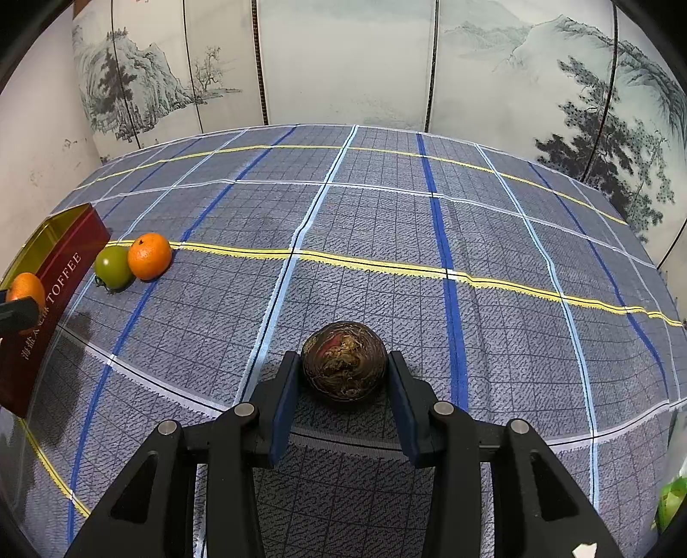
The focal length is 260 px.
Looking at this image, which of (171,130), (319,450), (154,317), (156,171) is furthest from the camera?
(171,130)

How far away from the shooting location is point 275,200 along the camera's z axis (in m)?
0.225

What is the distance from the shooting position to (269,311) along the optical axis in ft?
0.484

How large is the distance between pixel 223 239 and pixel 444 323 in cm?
17.0

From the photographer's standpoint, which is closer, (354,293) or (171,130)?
(354,293)

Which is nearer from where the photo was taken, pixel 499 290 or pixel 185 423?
pixel 185 423

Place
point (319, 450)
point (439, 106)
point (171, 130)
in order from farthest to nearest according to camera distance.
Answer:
point (171, 130), point (439, 106), point (319, 450)

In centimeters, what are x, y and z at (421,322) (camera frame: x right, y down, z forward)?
(4.4, 1.7, 14.1)

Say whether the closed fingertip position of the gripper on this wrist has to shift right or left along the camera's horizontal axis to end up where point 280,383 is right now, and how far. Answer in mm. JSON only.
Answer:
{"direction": "left", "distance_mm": 23}

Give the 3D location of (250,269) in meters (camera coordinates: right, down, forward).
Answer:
(-0.061, -0.015, 0.170)

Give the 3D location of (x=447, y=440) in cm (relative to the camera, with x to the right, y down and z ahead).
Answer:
(3.0, 4.2, 6.1)

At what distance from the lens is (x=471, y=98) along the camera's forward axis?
1.619ft

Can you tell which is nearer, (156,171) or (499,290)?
(499,290)

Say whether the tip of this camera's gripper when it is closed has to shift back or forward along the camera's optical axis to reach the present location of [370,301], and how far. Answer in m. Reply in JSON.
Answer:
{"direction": "forward", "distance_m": 0.021}

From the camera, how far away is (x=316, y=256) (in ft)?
0.573

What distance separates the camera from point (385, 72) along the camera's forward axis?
0.518m

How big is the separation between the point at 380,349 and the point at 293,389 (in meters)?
0.040

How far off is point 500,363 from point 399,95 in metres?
0.730

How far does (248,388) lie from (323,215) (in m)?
0.143

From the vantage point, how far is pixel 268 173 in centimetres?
26.4

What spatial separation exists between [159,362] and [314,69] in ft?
2.565

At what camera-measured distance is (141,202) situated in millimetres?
253

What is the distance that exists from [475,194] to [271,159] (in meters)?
0.242

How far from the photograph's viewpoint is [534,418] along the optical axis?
98 millimetres

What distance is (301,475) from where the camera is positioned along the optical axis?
9.2cm

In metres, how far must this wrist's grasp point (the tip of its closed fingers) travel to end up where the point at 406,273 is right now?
0.072

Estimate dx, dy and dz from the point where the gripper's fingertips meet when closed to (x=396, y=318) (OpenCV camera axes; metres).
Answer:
(0.029, -0.022, 0.013)
